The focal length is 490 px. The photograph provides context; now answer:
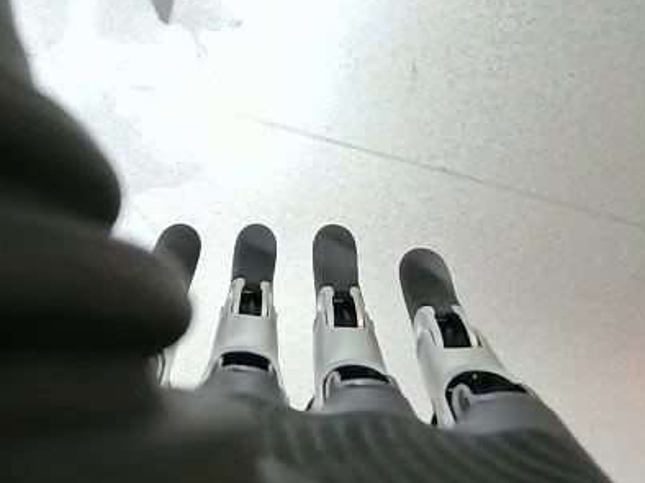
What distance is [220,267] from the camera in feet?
2.06

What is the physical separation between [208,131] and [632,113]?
0.52m

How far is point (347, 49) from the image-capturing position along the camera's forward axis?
0.57m

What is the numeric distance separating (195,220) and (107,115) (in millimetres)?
164

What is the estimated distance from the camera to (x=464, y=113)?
0.62 meters

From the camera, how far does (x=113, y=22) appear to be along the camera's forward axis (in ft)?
1.65

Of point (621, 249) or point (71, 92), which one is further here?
point (621, 249)

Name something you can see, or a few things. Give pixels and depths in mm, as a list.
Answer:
- floor (549, 49): 605 mm

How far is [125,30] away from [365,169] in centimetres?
32.6

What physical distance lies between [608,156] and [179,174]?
0.53 m

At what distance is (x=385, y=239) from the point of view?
66.0 centimetres

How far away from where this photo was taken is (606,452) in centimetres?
86.1

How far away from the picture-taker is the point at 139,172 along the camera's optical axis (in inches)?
22.18

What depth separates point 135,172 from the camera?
0.56m

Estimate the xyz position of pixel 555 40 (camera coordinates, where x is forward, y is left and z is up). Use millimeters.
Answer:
(602, -263, 232)

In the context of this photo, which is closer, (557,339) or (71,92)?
(71,92)

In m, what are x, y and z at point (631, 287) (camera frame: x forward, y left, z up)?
(0.750, -0.421, -0.063)
